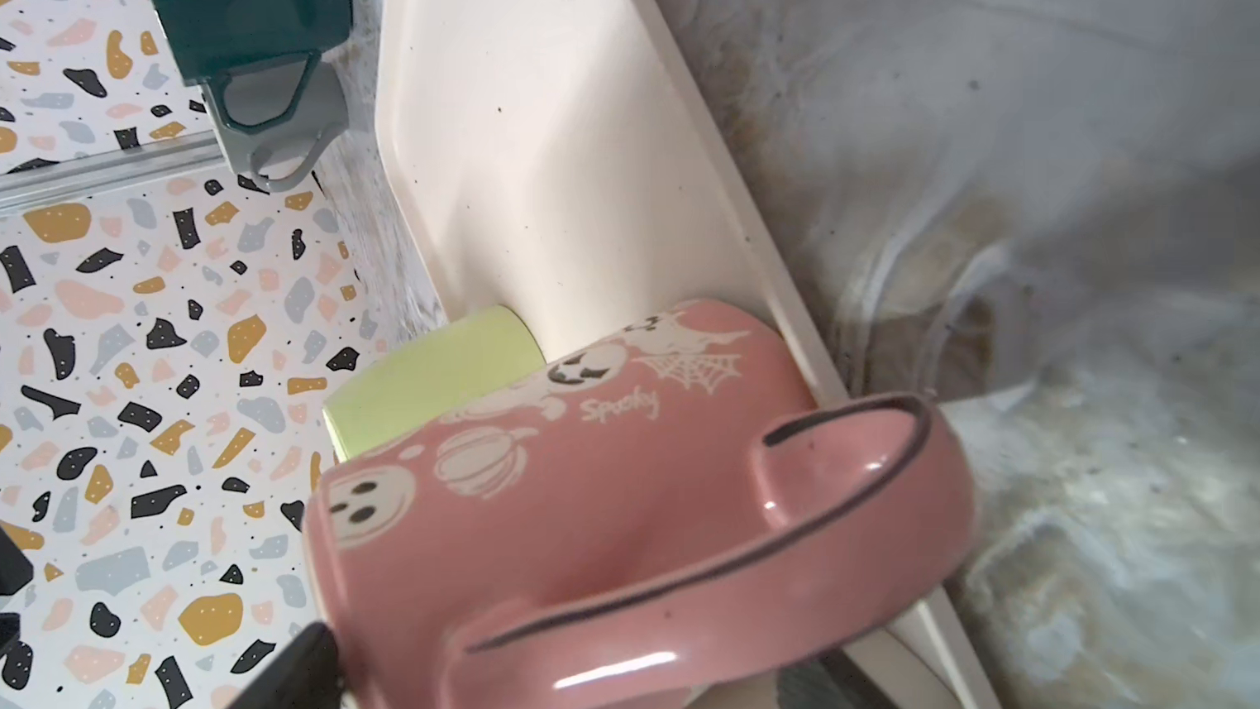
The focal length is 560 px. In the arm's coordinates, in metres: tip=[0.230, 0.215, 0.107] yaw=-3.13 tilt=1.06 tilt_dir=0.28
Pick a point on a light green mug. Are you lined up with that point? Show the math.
Light green mug: at (465, 360)
Where the gripper would land if lowered vertically: (554, 651)
Error right in the image ≈ -0.168 m
Error up in the image ≈ -0.092 m (measured in the arm's xy plane; from this camera angle, the point appears above the landing spot)
Image right, in the arm's axes = (cos(yaw), sin(yaw)) = (cos(-3.13), sin(-3.13)) = (-1.000, -0.012)
Image up, in the arm's axes = (-sin(yaw), cos(yaw)) = (0.012, -1.000)
Move = error right × image right + error up × image up = -0.168 × (-1.000, -0.012) + (-0.092) × (0.012, -1.000) = (0.167, 0.094) m
Target = tip + move = (0.230, 0.215) + (0.167, 0.094) = (0.397, 0.309) m
Distance to move = √(0.167² + 0.094²) = 0.192 m
Lined up (within 0.02 m)? 0.192 ≥ 0.02, so no
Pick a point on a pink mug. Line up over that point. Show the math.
Pink mug: at (625, 535)
Where the gripper would land if lowered vertically: (554, 651)
Error right in the image ≈ -0.006 m (measured in the arm's xy plane; from this camera angle, the point appears right of the landing spot)
Error up in the image ≈ 0.009 m
Image right, in the arm's axes = (cos(yaw), sin(yaw)) = (cos(-3.13), sin(-3.13)) = (-1.000, -0.012)
Image up, in the arm's axes = (-sin(yaw), cos(yaw)) = (0.012, -1.000)
Move = error right × image right + error up × image up = -0.006 × (-1.000, -0.012) + 0.009 × (0.012, -1.000) = (0.006, -0.009) m
Target = tip + move = (0.230, 0.215) + (0.006, -0.009) = (0.236, 0.206) m
Distance to move = √(0.006² + (-0.009)²) = 0.011 m
Lined up to begin with (within 0.02 m)? 0.011 < 0.02, so yes
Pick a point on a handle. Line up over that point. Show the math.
Handle: at (669, 625)
Where the gripper would land if lowered vertically: (554, 651)
Error right in the image ≈ 0.013 m
Error up in the image ≈ 0.026 m
Image right, in the arm's axes = (cos(yaw), sin(yaw)) = (cos(-3.13), sin(-3.13)) = (-1.000, -0.012)
Image up, in the arm's axes = (-sin(yaw), cos(yaw)) = (0.012, -1.000)
Move = error right × image right + error up × image up = 0.013 × (-1.000, -0.012) + 0.026 × (0.012, -1.000) = (-0.013, -0.026) m
Target = tip + move = (0.230, 0.215) + (-0.013, -0.026) = (0.217, 0.189) m
Distance to move = √((-0.013)² + (-0.026)²) = 0.029 m
Lined up to begin with (within 0.02 m)? 0.029 ≥ 0.02, so no
